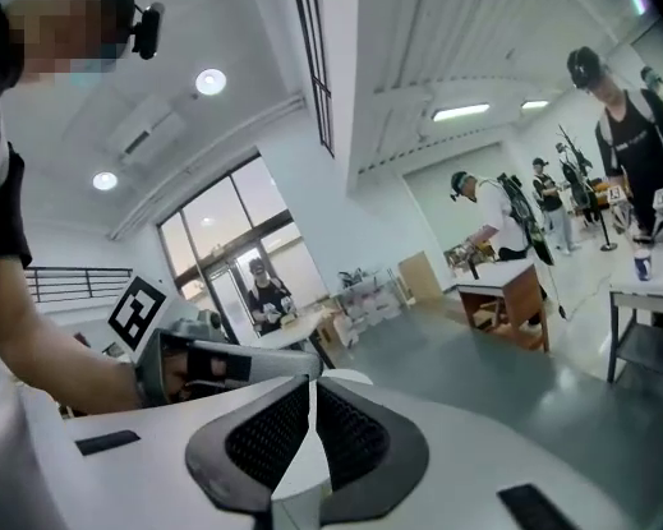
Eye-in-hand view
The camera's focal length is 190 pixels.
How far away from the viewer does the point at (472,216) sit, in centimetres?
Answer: The distance between the lens and the point at (472,216) is 385.0 cm.
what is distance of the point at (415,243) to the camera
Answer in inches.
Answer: The point at (415,243) sits 147.4 in from the camera.
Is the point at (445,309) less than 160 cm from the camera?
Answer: no
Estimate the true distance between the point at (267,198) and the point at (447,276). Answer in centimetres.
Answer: Measured in 3D, the distance from the point at (267,198) to the point at (447,276) is 417.0 cm.
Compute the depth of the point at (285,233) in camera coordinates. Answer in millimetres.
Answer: The point at (285,233) has a depth from the camera of 4151 mm.
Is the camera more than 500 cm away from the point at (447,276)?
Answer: no
